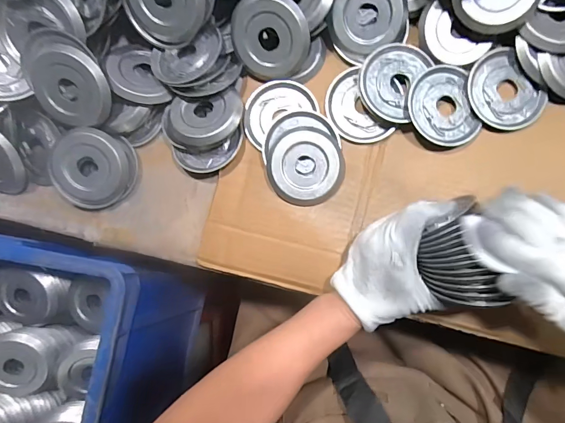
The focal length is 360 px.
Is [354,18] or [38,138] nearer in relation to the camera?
[354,18]

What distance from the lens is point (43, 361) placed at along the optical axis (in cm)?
46.9

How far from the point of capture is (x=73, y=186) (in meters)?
0.451

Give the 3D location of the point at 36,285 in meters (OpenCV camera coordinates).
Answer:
(-0.304, 0.095, 0.479)

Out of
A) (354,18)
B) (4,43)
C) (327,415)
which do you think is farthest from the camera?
(4,43)

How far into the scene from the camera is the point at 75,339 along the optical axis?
525mm

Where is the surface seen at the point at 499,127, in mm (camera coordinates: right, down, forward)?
(238, -91, 376)

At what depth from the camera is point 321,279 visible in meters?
0.397

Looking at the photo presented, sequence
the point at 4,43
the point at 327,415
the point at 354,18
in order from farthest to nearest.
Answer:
the point at 4,43
the point at 354,18
the point at 327,415

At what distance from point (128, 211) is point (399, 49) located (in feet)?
1.200

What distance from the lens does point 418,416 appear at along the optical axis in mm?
352

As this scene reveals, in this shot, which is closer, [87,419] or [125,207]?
[87,419]

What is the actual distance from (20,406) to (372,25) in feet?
2.100

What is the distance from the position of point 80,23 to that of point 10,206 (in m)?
0.248

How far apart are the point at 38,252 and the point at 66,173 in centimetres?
9.4

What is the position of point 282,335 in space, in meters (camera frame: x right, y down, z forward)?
(0.002, 0.115, 0.327)

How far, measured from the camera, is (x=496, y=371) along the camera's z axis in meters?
0.444

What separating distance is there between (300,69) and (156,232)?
25.7 centimetres

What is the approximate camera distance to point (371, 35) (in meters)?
0.402

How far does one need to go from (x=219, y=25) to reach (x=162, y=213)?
23.4cm

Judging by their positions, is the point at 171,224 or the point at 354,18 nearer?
the point at 354,18

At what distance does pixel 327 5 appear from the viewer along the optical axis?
37.9cm

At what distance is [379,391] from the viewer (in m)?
0.390
